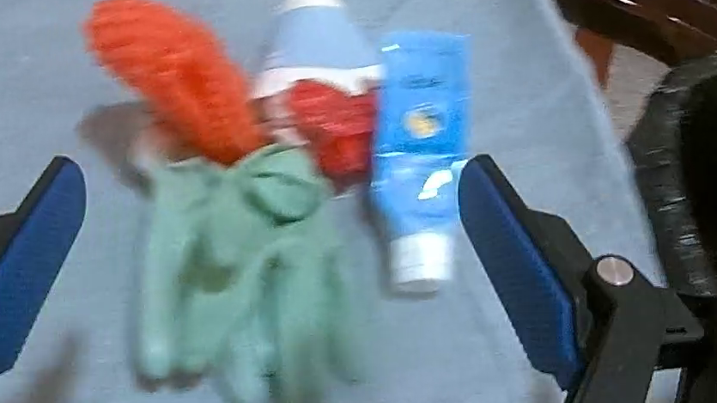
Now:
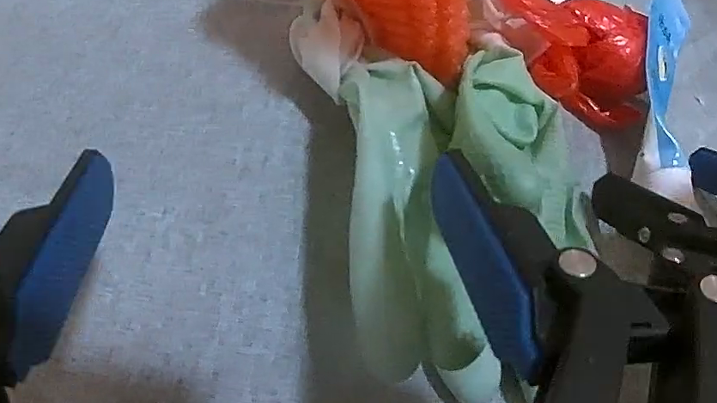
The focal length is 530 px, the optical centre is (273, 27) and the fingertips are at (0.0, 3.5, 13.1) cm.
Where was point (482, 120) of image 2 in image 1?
[253, 202]
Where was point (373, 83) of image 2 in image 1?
[170, 177]
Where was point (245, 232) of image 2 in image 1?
[97, 283]
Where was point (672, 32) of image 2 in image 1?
[443, 113]
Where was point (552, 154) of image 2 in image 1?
[314, 226]
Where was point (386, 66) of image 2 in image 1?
[185, 164]
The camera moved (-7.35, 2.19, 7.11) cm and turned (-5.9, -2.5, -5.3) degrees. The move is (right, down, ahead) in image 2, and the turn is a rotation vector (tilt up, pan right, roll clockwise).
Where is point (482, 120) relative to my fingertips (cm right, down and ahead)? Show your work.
In image 1: (253, 202)
Lens distortion: large, but it has little effect on this depth
Without the rotation = (253, 202) rotated by (5.9, 2.5, 5.3) degrees = (263, 142)
Shift in x = 263 - 482 = -219 px
Pixels from centre = 263 - 273 = -10 px
Depth = (focal length · move right - pixels from centre · move ahead) / shift = (530 · (-7.35) - (-10) · 7.11) / (-219) = (-3895.5 - (-71.1)) / (-219) = -3824.4 / (-219) = 17.5 cm
Right of the camera ≈ 7.4 cm
Down from the camera ≈ 3.3 cm
Offset = (right, down, depth) - fingertips = (7.4, 3.3, 17.5) - (0.0, 3.5, 13.1) = (7.4, -0.2, 4.4) cm
If I closed now, would that point be between the fingertips? no
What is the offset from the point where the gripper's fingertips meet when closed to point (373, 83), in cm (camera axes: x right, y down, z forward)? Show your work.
In image 1: (170, 177)
Lens distortion: small
Without the rotation = (170, 177) rotated by (5.9, 2.5, 5.3) degrees = (185, 110)
Shift in x = 185 - 373 = -188 px
Pixels from centre = 185 - 273 = -88 px
Depth = (focal length · move right - pixels from centre · move ahead) / shift = (530 · (-7.35) - (-88) · 7.11) / (-188) = (-3895.5 - (-625.68)) / (-188) = -3269.82 / (-188) = 17.4 cm
Right of the camera = (x - centre x) · depth / focal length = (373 - 273) · 17.4 / 530 = 3.3 cm
Down from the camera = (y - centre y) · depth / focal length = (83 - 27) · 17.4 / 530 = 1.8 cm
Offset = (right, down, depth) - fingertips = (3.3, 1.8, 17.4) - (0.0, 3.5, 13.1) = (3.3, -1.7, 4.3) cm
If I closed now, would that point be between the fingertips? no
